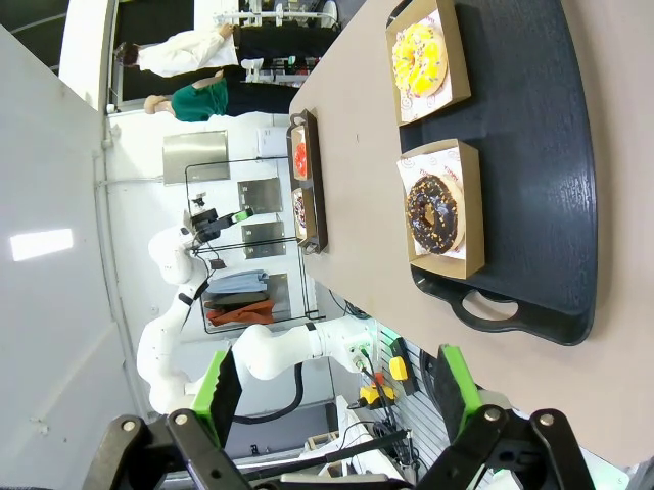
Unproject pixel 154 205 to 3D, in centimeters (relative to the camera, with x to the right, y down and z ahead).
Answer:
(-208.4, -56.4, 401.3)

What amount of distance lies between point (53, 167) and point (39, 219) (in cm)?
57.2

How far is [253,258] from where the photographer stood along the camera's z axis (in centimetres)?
431.1

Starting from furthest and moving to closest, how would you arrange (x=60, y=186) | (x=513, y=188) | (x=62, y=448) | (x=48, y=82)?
(x=60, y=186) → (x=48, y=82) → (x=62, y=448) → (x=513, y=188)

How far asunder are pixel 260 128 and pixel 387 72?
13.012 ft

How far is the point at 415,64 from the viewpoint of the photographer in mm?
388

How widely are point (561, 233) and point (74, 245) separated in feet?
12.332

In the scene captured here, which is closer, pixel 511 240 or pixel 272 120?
pixel 511 240

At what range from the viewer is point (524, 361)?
0.329 metres

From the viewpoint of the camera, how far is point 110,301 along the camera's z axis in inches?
147.83

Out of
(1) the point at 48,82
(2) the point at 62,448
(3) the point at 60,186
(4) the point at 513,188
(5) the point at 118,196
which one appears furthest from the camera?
(5) the point at 118,196

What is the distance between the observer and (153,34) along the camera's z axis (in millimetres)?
3502

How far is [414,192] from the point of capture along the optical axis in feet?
1.420

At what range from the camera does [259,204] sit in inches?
168.20

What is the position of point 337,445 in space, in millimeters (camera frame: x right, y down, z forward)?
(21, 690, 1212)

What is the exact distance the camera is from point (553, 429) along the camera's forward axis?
0.260 feet

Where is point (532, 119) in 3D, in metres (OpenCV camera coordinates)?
(0.178, -0.118, 0.280)

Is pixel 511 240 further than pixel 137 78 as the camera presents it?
No

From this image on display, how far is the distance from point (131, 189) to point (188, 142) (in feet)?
2.922

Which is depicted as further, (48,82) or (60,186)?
(60,186)

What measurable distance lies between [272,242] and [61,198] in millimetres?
2418

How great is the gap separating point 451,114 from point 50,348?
3079 millimetres

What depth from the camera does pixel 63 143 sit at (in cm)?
274.2
